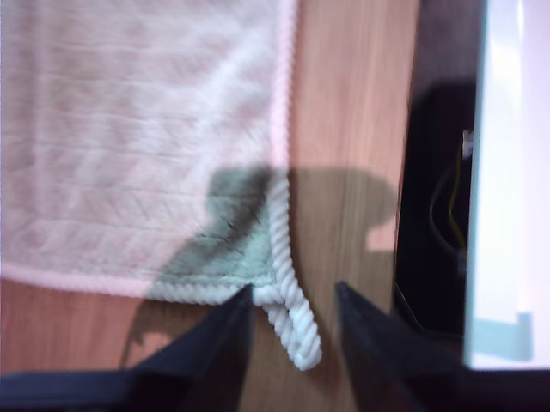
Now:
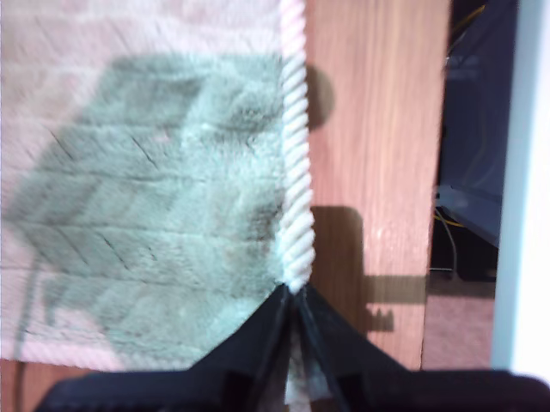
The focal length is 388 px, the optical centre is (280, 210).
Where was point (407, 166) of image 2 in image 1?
[375, 156]
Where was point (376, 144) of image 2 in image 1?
[351, 138]
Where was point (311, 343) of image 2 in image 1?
on the gripper
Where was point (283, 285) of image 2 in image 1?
on the gripper
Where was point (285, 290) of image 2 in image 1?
on the gripper
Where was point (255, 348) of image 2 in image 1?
on the gripper
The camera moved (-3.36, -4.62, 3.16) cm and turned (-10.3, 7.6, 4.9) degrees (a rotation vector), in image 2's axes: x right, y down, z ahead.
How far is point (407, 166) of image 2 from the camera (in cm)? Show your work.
Same point in image 1: (375, 156)
Lens distortion: small
Without the rotation = (375, 156) rotated by (10.3, -7.6, -4.9) degrees = (317, 78)
Parallax in x = 317 − 407 = -90 px
Pixels from centre = 317 − 280 = 37 px
Depth = (focal length × move right − pixels from centre × move ahead) / parallax = (388 × (-3.36) − 37 × 3.16) / (-90) = (-1303.68 − 116.92) / (-90) = -1420.6 / (-90) = 15.8 cm
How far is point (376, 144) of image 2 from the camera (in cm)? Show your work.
Same point in image 1: (351, 138)
Lens distortion: small
Without the rotation = (351, 138) rotated by (10.3, -7.6, -4.9) degrees = (291, 60)
Parallax in x = 291 − 376 = -85 px
Pixels from centre = 291 − 280 = 11 px
Depth = (focal length × move right − pixels from centre × move ahead) / parallax = (388 × (-3.36) − 11 × 3.16) / (-85) = (-1303.68 − 34.76) / (-85) = -1338.44 / (-85) = 15.7 cm
